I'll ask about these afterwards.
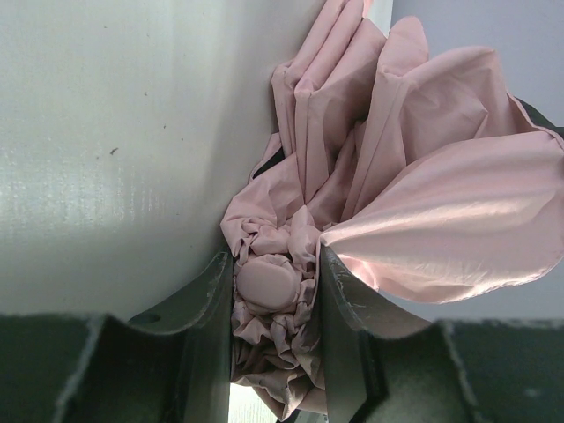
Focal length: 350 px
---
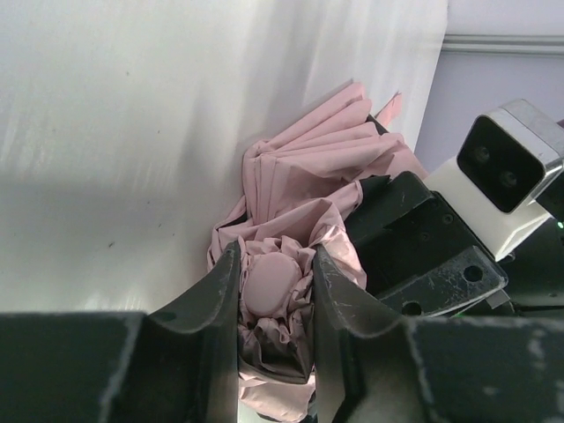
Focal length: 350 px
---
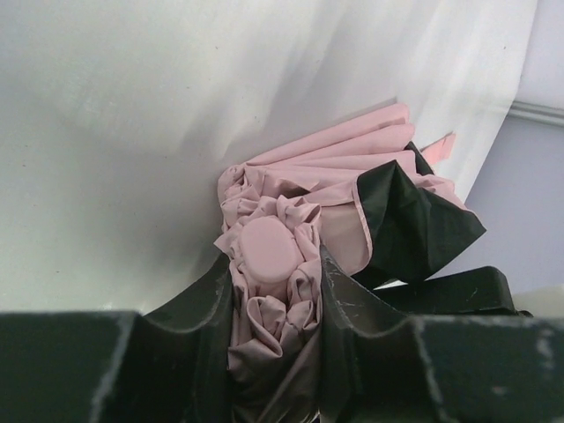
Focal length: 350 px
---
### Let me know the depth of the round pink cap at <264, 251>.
4.6 in

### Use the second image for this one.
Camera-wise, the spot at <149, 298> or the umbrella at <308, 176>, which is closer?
The spot at <149, 298>

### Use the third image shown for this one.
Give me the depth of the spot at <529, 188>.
28.7 in

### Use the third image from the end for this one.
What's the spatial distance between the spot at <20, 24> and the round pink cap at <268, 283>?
3.8 in

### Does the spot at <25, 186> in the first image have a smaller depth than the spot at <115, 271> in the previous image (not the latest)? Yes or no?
Yes

